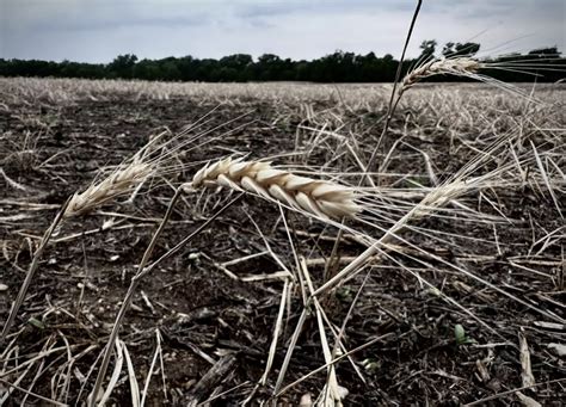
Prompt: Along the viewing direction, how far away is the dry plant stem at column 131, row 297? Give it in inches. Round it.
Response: 13in.

